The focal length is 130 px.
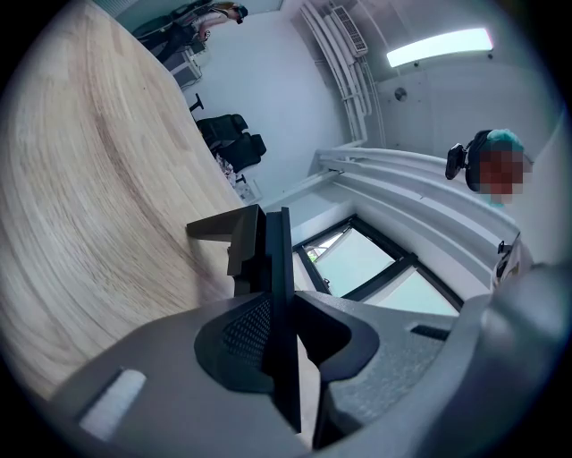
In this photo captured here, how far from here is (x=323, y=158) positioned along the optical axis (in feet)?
7.500

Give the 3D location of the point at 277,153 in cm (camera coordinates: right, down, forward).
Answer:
(-13.4, -125.2, 214.2)

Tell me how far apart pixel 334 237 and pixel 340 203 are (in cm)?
45.9

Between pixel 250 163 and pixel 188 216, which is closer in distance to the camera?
pixel 188 216

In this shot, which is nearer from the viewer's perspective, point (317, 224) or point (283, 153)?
point (317, 224)

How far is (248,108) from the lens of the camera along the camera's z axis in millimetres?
1659

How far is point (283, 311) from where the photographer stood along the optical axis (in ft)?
0.287

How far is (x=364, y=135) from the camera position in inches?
72.66

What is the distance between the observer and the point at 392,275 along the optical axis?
3.078ft

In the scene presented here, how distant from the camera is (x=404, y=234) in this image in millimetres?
1035

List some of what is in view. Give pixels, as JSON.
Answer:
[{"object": "handset", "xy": [279, 295]}]

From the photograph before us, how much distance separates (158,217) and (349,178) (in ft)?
7.068

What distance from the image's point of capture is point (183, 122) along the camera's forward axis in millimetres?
254

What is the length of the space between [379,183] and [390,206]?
29.8 cm

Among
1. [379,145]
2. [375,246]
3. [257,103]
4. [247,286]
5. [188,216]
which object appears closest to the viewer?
[247,286]

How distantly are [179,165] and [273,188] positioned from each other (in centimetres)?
231.8

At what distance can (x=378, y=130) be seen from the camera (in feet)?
5.897

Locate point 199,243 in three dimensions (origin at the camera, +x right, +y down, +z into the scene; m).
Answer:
(-0.112, 0.022, 0.159)
